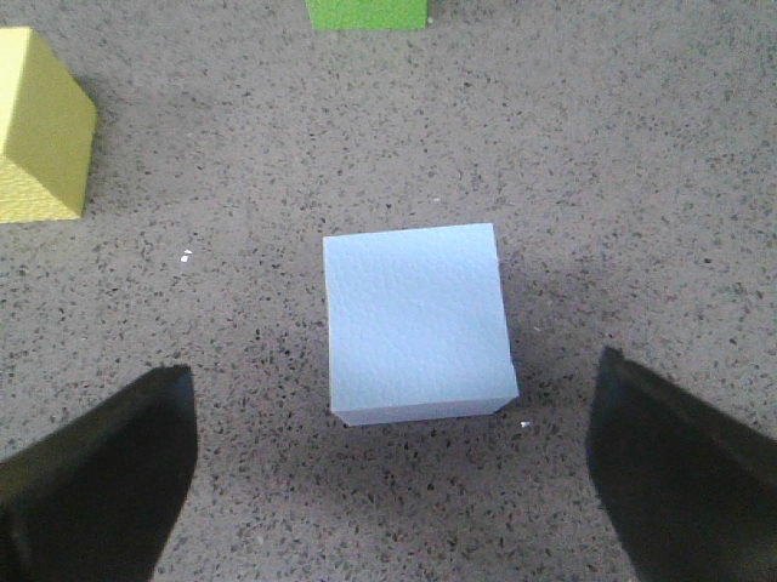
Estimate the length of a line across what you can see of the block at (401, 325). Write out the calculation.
Actual size ≈ 5.8 cm
Edge pixels: (329, 331), (504, 317)
Size in the image = √((504 − 329)² + (331 − 317)²) = 176 px
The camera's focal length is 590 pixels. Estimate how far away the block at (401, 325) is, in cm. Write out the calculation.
Distance from the camera = focal length × actual size / size in the image = 590 × 5.8 / 176 = 19.4 cm
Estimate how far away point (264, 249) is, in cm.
27.5
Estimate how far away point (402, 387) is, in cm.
18.9
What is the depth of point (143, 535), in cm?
8.4
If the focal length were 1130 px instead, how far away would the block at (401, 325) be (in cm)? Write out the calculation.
Distance from the camera = focal length × actual size / size in the image = 1130 × 5.8 / 176 = 37.2 cm
